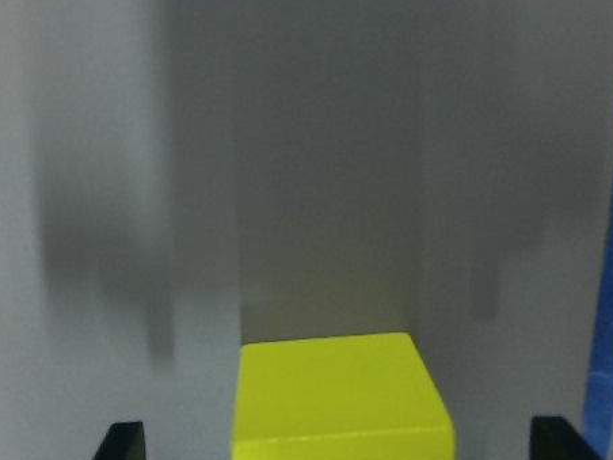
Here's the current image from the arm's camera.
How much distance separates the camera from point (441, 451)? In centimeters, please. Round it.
14 centimeters
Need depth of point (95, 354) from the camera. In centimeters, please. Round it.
19 centimeters
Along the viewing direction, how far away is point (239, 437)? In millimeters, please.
144 millimeters
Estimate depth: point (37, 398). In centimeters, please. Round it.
19 centimeters
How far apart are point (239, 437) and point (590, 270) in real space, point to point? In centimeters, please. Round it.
11 centimeters
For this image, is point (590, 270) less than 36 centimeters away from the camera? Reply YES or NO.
YES
